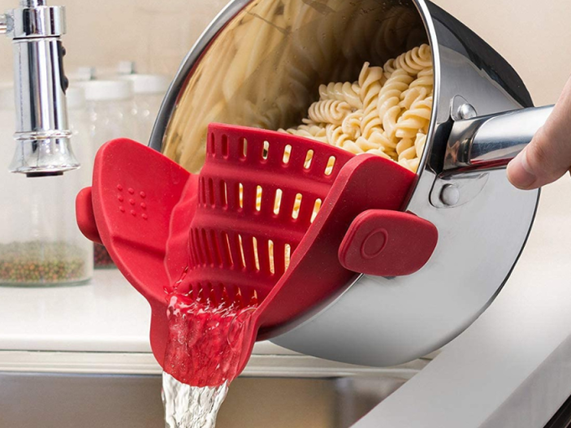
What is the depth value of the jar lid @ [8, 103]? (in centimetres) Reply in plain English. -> Somewhere near 119.7 centimeters.
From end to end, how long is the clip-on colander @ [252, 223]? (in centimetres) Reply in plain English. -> Roughly 21.1 centimeters.
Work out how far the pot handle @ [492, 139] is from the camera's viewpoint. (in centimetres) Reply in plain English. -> That's 78.4 centimeters.
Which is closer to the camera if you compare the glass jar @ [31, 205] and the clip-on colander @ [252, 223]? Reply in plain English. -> Looks like the clip-on colander.
